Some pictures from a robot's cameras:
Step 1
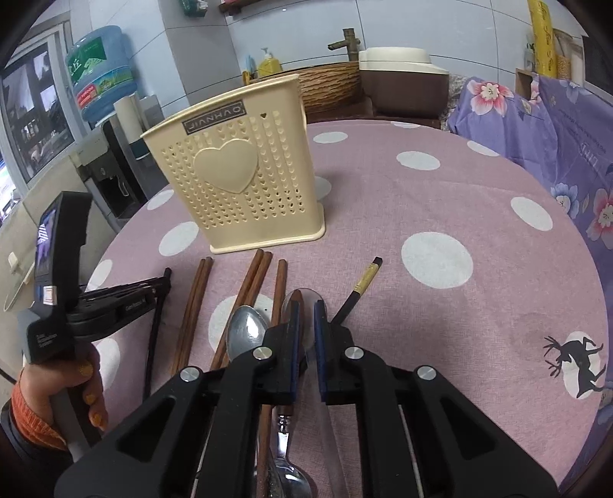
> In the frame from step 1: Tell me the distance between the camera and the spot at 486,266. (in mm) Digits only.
171
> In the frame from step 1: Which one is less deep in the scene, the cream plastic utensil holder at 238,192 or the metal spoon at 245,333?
metal spoon
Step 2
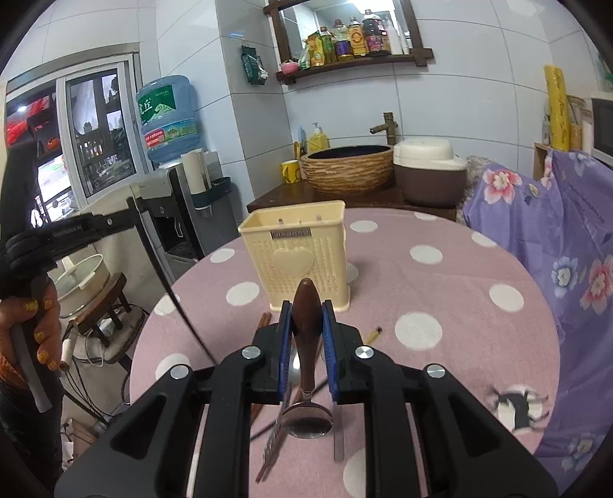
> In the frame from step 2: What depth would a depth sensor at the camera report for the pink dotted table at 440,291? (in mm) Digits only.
344
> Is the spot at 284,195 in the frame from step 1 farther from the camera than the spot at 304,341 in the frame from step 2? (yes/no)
yes
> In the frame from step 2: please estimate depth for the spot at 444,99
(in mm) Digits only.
757
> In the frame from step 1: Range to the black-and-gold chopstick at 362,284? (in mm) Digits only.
186
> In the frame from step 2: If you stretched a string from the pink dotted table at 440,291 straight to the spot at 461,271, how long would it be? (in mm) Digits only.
78
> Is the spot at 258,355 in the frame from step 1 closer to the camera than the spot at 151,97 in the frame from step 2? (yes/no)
yes
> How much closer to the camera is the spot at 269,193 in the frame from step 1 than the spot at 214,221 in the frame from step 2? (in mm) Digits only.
814
